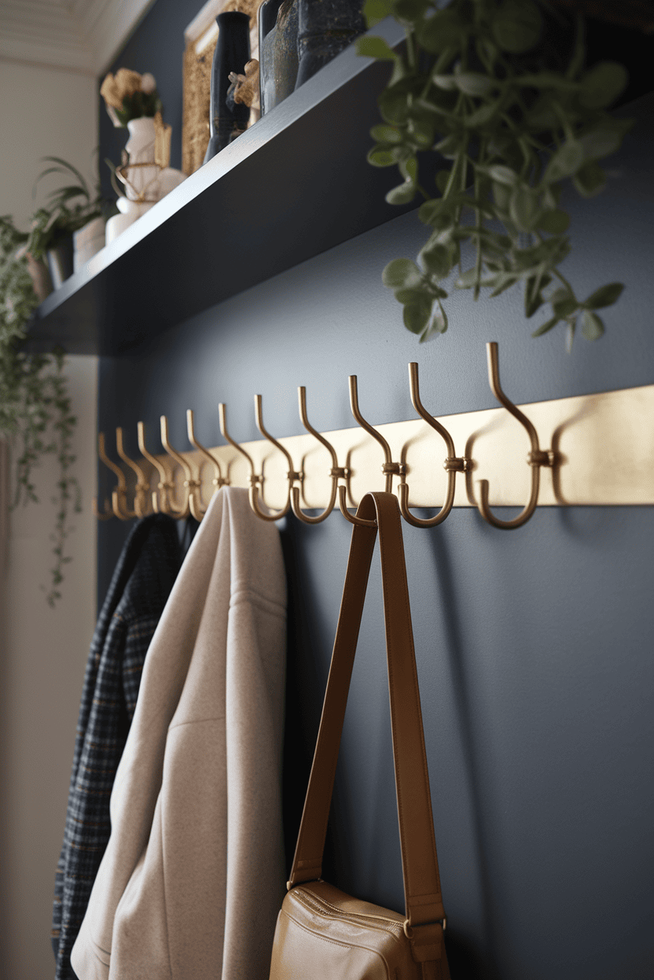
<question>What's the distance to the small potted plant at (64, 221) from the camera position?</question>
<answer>About 203.8 cm.</answer>
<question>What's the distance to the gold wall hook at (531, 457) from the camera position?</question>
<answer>About 109.7 cm.</answer>
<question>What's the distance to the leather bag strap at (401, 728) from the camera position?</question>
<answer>About 116.8 cm.</answer>
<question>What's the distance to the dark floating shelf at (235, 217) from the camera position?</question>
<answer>About 133.3 cm.</answer>
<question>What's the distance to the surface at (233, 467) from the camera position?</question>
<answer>About 169.7 cm.</answer>
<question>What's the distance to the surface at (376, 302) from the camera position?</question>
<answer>About 137.0 cm.</answer>
